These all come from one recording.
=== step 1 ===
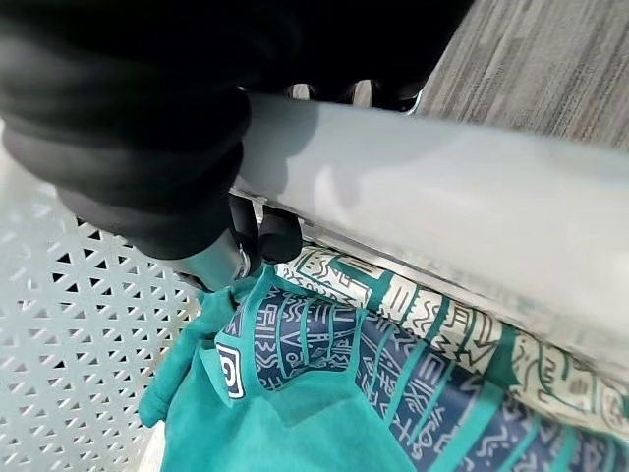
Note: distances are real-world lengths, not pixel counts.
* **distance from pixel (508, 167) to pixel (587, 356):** 7.7 cm
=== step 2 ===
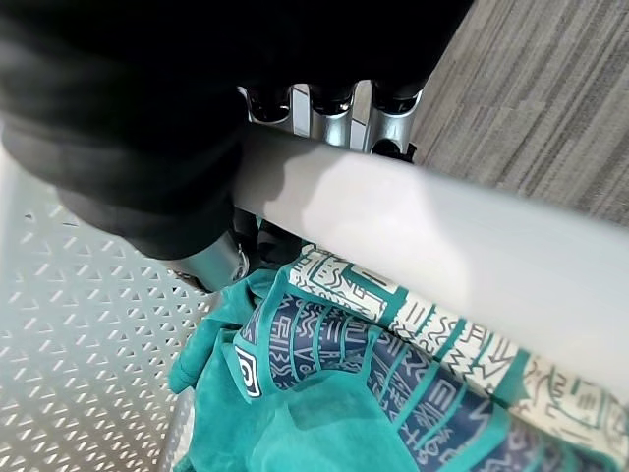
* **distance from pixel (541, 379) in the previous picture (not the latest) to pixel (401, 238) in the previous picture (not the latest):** 7.6 cm
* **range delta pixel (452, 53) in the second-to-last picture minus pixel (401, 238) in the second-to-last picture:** 81.4 cm
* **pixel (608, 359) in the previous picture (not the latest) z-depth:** 7.0 cm
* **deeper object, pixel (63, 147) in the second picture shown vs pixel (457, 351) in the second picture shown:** pixel (457, 351) in the second picture shown
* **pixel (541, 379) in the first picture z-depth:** 10.3 cm
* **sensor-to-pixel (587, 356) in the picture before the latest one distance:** 9.5 cm
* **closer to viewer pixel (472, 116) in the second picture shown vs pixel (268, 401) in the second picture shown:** pixel (268, 401) in the second picture shown
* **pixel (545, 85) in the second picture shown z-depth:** 76.7 cm
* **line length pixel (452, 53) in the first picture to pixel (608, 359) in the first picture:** 107.5 cm
